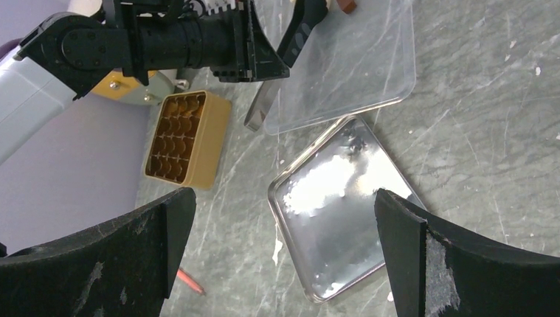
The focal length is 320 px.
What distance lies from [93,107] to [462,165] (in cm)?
83.5

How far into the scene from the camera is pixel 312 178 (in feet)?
1.458

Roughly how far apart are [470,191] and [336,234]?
16.2 centimetres

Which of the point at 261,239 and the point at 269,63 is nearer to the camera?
the point at 269,63

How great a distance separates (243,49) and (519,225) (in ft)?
1.134

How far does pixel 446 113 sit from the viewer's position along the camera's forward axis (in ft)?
1.099

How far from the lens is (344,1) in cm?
45.5

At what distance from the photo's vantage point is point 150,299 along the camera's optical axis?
0.353 feet

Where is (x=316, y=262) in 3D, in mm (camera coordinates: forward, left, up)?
(407, -48, -132)

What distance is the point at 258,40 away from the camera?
41.3 cm

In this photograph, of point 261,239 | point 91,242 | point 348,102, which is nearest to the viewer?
point 91,242

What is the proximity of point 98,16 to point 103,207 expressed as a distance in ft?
1.922

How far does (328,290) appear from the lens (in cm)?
38.5

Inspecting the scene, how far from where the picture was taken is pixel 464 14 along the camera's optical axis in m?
0.346

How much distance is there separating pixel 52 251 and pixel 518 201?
330mm

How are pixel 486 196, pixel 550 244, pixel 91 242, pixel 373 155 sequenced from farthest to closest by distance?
pixel 373 155
pixel 486 196
pixel 550 244
pixel 91 242

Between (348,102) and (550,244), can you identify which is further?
(348,102)

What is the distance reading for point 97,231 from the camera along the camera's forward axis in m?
0.094

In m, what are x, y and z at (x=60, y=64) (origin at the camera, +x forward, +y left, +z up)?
(0.294, 0.196, 0.084)

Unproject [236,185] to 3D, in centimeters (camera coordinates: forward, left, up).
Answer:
(56.0, 7.5, -4.6)

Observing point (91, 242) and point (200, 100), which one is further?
point (200, 100)

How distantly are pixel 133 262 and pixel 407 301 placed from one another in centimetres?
8.8

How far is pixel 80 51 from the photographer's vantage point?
295mm
